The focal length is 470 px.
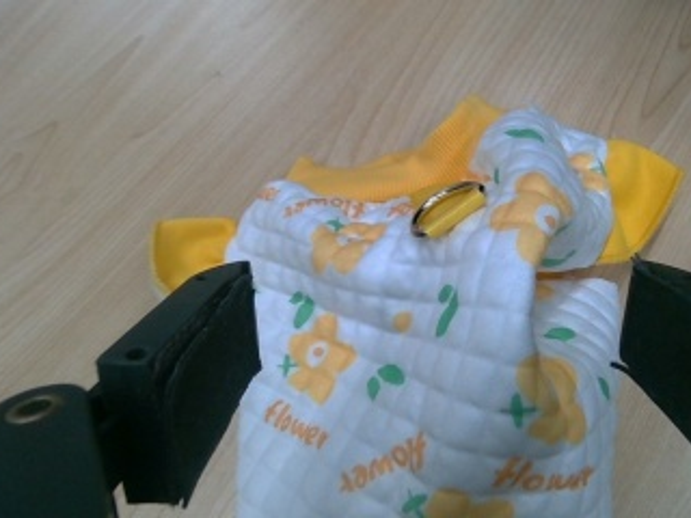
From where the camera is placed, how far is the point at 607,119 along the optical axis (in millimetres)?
217

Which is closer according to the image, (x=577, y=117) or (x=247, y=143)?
(x=577, y=117)

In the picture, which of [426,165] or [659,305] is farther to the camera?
[426,165]

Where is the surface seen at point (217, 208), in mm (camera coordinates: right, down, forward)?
(-63, -25, 239)

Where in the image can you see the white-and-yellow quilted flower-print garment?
(430, 367)

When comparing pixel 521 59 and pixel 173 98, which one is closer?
pixel 521 59

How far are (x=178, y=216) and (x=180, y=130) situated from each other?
0.053 m

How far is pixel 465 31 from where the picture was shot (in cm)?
25.2

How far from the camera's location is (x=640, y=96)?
0.718 ft

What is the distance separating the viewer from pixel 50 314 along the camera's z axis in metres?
0.234

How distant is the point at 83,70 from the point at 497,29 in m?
0.242

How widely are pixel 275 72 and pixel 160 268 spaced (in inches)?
4.99

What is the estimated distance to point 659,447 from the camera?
0.540ft

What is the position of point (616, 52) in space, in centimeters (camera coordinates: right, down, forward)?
(14.1, -10.8, 23.0)

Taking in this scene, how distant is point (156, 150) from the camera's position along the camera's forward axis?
10.22 inches

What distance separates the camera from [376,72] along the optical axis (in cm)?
25.3

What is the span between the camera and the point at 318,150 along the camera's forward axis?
24.1 centimetres

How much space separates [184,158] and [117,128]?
48 mm
